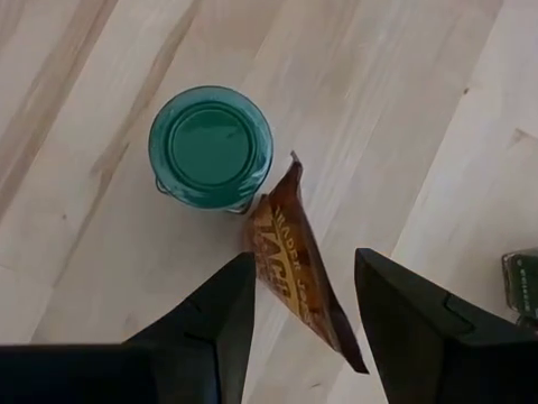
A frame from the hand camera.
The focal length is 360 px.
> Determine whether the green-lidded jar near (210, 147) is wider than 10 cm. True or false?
false
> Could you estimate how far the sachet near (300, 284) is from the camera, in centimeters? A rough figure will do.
about 14 cm
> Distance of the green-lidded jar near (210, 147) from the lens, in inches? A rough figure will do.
about 5 in
